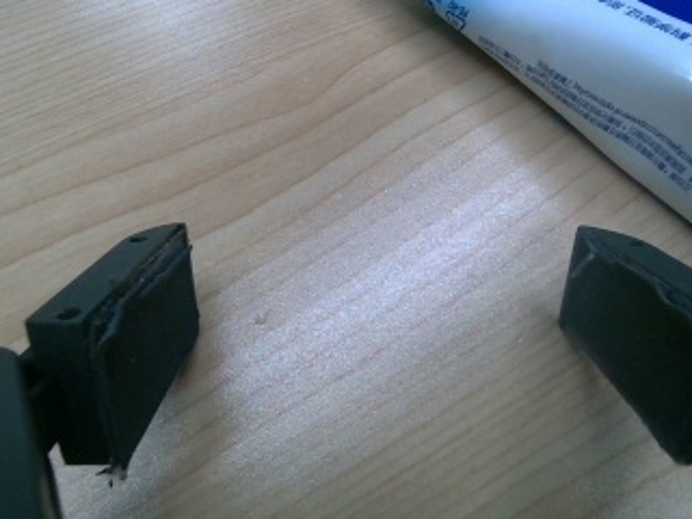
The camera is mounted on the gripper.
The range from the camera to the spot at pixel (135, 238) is 8.5 cm.
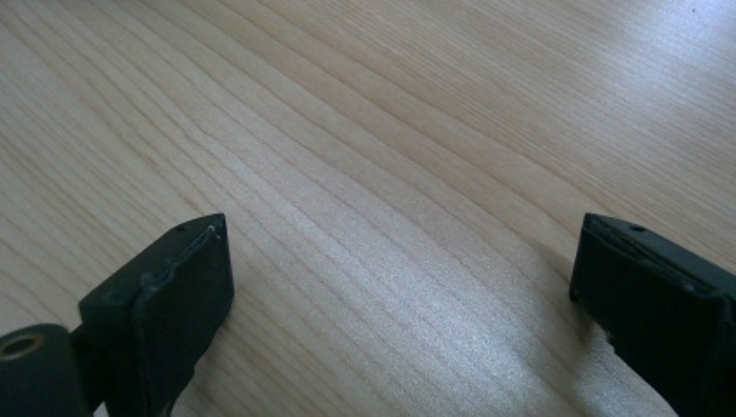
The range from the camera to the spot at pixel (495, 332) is 9.4 cm.
